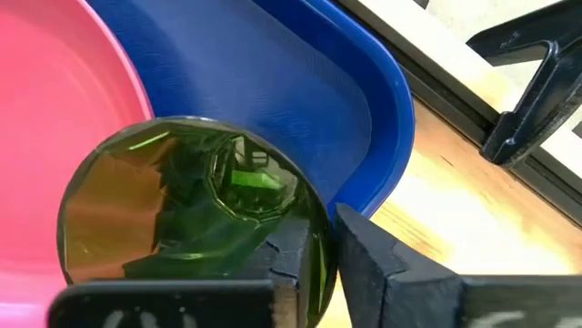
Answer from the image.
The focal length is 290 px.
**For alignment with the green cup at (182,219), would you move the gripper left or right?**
Compared with the jaws, the green cup at (182,219) is off to the left.

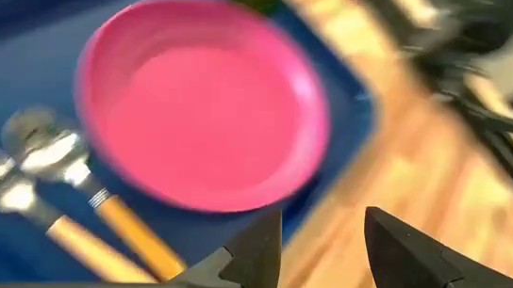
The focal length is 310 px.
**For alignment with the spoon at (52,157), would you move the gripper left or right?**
Compared with the jaws, the spoon at (52,157) is off to the left.

